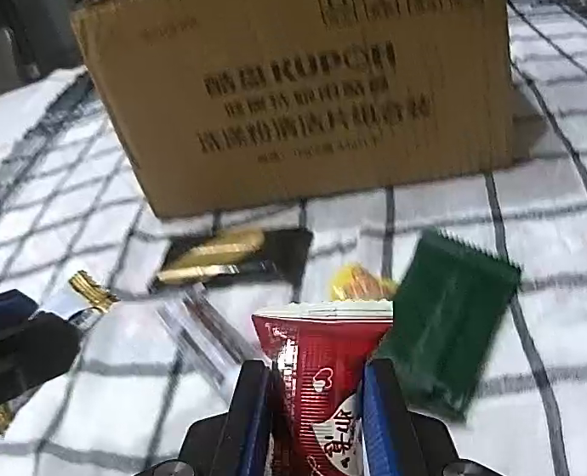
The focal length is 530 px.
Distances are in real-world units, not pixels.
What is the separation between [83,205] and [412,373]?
30.8cm

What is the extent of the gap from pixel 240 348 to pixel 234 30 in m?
0.158

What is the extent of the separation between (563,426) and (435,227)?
0.135 m

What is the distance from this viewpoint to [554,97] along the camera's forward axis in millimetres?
354

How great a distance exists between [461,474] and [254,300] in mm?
201

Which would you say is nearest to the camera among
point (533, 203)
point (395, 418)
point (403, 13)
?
point (395, 418)

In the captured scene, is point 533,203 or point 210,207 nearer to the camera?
point 533,203

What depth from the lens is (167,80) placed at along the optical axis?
0.905 feet

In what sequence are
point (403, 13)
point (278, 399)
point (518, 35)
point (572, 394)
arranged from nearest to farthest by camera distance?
1. point (278, 399)
2. point (572, 394)
3. point (403, 13)
4. point (518, 35)

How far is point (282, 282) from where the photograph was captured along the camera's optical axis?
0.905 feet

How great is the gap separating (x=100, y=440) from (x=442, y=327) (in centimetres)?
16.4

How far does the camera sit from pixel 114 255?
336mm

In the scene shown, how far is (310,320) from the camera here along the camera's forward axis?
0.414 feet

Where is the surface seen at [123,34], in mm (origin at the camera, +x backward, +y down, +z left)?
(-258, -109, 92)

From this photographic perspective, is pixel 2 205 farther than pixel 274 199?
Yes

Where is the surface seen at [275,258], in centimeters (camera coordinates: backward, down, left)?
(-27.9, 1.1, 1.0)

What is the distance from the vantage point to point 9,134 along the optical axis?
629mm

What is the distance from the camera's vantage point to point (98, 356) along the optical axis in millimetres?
266

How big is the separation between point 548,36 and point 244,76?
1.124 ft

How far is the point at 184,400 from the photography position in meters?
0.232

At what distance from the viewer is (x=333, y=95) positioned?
274mm

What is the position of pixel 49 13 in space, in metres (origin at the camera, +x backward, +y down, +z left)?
(-1.588, -0.788, 0.867)
